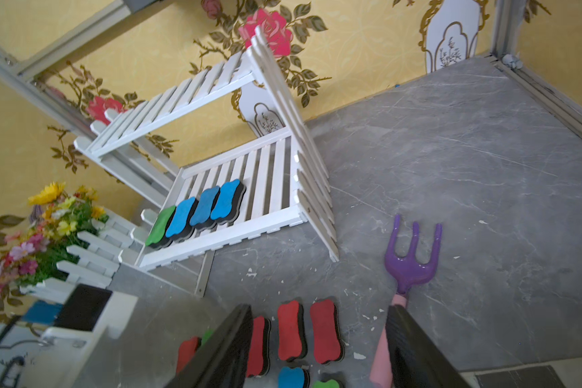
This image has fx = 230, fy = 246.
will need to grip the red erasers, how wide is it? 0.036m
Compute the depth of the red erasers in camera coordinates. 0.310m
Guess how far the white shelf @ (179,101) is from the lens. 0.305m
